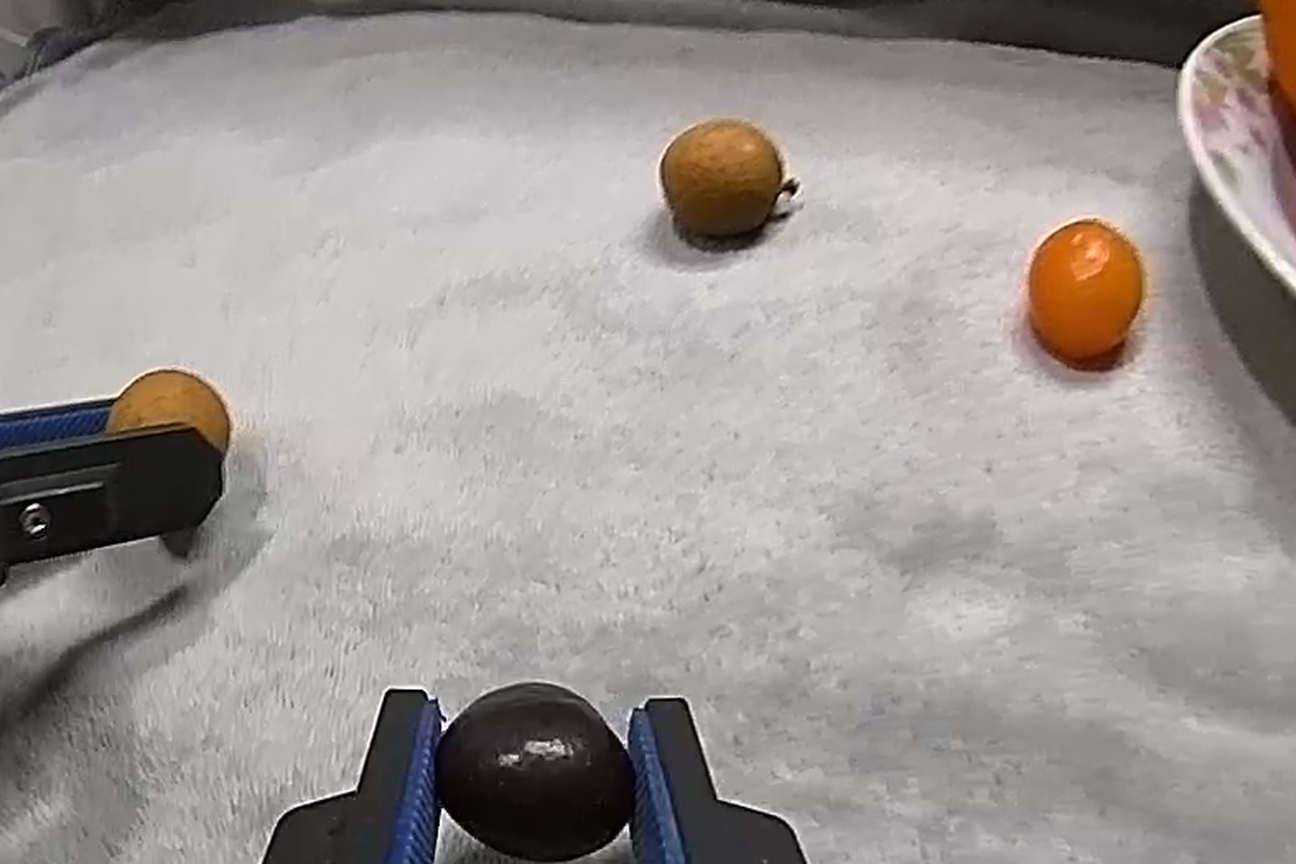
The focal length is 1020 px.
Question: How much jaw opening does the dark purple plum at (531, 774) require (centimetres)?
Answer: 2.3 centimetres, roughly.

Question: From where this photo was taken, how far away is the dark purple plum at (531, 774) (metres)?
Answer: It's 0.110 metres away.

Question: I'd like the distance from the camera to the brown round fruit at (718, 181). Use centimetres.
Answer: Roughly 20.7 centimetres from the viewpoint.

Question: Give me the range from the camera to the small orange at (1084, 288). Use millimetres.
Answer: Roughly 165 millimetres from the viewpoint.

